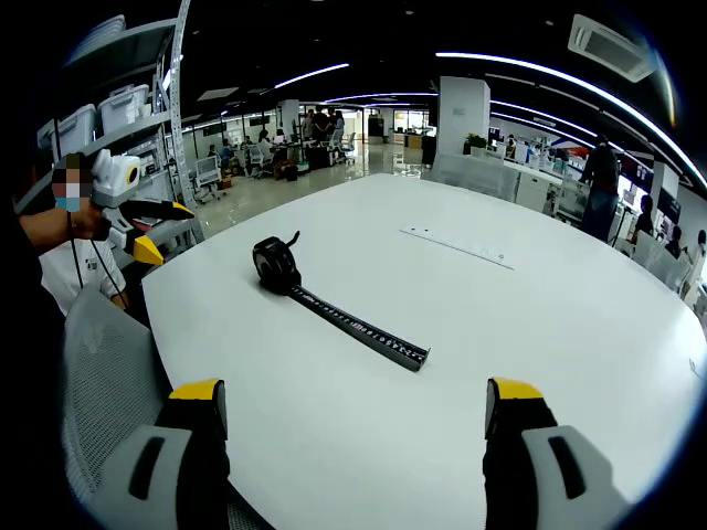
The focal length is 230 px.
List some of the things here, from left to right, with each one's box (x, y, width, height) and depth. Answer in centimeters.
grey mesh chair: [193, 156, 32, 48], 316.3 cm
grey mesh chair: [246, 145, 18, 34], 429.2 cm
black tape measure: [253, 232, 176, 140], 35.6 cm
grey mesh chair: [256, 142, 18, 34], 443.5 cm
clear plastic ruler: [400, 225, 115, 46], 46.9 cm
grey mesh chair: [424, 153, 94, 48], 91.9 cm
green potted plant: [463, 132, 24, 23], 281.2 cm

